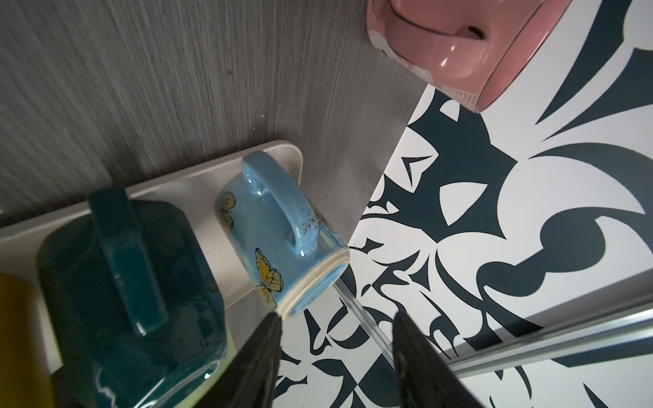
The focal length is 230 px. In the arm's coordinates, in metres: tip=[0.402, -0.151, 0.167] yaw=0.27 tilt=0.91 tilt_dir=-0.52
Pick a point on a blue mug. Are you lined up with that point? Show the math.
Blue mug: pixel (293, 254)
Where the gripper would land if lowered straight down: (174, 117)
Error right in the picture ~ 0.010 m
Error up in the picture ~ -0.066 m
Picture right, in the arm's axes = (cos(yaw), sin(yaw)) = (cos(0.27), sin(0.27)) = (0.964, 0.267)
Picture up, in the arm's axes = (-sin(yaw), cos(yaw)) = (-0.267, 0.964)
Move = error right * picture right + error up * picture up = 0.010 * (0.964, 0.267) + (-0.066) * (-0.267, 0.964) = (0.027, -0.061) m
Target = tip + move = (0.402, -0.151) + (0.027, -0.061) = (0.429, -0.212) m
Distance to move = sqrt(0.027**2 + (-0.061)**2) = 0.067 m
Lined up (within 0.02 m)? 0.067 >= 0.02, so no
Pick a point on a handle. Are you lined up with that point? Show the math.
Handle: pixel (266, 177)
Where the gripper would land if lowered straight down: (174, 117)
Error right in the picture ~ 0.025 m
Error up in the picture ~ -0.032 m
Picture right, in the arm's axes = (cos(yaw), sin(yaw)) = (cos(0.27), sin(0.27)) = (0.964, 0.267)
Picture up, in the arm's axes = (-sin(yaw), cos(yaw)) = (-0.267, 0.964)
Move = error right * picture right + error up * picture up = 0.025 * (0.964, 0.267) + (-0.032) * (-0.267, 0.964) = (0.033, -0.024) m
Target = tip + move = (0.402, -0.151) + (0.033, -0.024) = (0.435, -0.175) m
Distance to move = sqrt(0.033**2 + (-0.024)**2) = 0.041 m
Lined up (within 0.02 m)? 0.041 >= 0.02, so no
